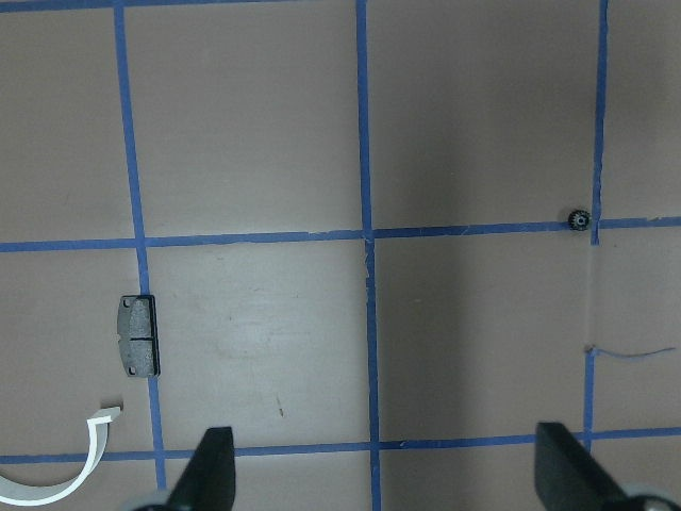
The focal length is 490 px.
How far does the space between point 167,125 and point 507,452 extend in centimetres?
51.2

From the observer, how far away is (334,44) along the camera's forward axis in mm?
494

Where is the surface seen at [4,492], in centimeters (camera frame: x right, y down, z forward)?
(-37.2, 25.8, 53.8)

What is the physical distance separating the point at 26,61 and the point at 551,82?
52.9 cm

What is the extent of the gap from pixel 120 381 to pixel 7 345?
0.126 m

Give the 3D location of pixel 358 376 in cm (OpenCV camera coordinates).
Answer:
(1.6, 13.1, 54.2)

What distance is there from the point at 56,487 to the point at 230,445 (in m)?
0.538

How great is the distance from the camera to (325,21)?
0.491 metres

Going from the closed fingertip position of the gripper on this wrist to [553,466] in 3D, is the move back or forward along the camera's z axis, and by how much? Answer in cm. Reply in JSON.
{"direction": "back", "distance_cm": 2.8}

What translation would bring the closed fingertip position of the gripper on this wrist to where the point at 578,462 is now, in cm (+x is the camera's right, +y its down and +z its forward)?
(4.5, -0.7, -4.0)

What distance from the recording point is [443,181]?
51.5 cm

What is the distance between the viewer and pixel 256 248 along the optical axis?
0.521 metres

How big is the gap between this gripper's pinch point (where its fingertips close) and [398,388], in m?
0.398

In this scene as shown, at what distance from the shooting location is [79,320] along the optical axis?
528 millimetres

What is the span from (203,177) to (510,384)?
15.74 inches

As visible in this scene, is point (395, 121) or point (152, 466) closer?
point (395, 121)

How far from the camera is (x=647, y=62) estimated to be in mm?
503

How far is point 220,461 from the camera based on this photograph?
0.130 m

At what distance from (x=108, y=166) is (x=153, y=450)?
1.028 ft

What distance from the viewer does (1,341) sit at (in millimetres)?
529

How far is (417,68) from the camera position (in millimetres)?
499

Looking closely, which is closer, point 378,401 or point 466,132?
point 466,132

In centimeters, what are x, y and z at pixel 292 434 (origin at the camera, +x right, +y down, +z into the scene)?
(-5.7, 19.8, 55.0)

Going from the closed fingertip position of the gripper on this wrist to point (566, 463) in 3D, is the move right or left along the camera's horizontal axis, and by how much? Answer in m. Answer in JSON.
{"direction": "right", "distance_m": 0.044}
